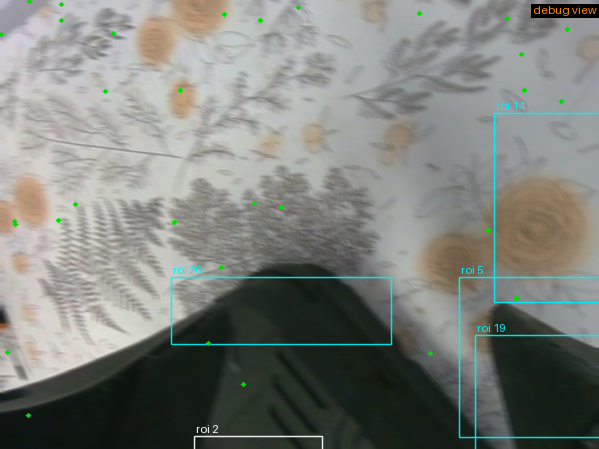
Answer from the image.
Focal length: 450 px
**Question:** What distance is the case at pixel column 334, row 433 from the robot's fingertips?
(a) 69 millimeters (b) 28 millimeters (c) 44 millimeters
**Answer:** a

